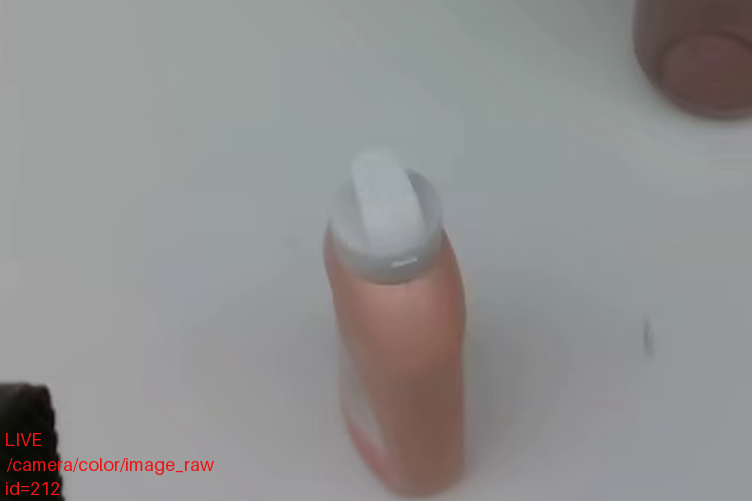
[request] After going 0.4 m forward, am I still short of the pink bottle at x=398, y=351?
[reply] no
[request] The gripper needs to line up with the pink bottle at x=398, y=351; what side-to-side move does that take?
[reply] left 0.010 m
